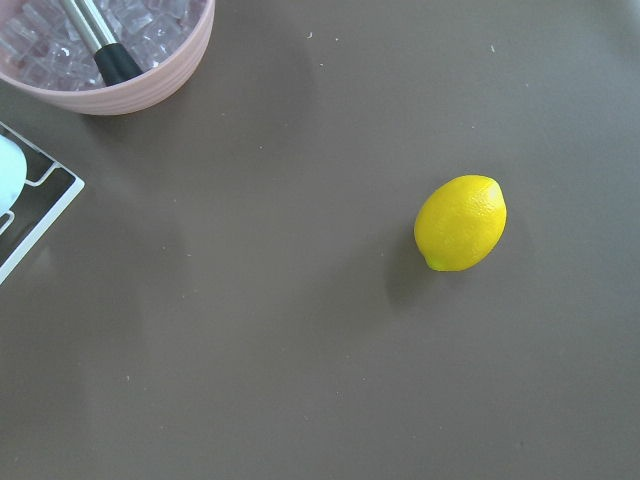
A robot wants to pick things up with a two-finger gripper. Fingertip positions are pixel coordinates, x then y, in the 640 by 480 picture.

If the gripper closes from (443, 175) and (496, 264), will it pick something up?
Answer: Yes

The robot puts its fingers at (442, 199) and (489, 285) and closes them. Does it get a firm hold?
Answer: No

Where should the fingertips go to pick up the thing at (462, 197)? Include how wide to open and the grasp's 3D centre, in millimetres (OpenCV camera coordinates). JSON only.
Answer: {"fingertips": [[425, 184], [493, 266]], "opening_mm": 89, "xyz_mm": [116, -15, 391]}

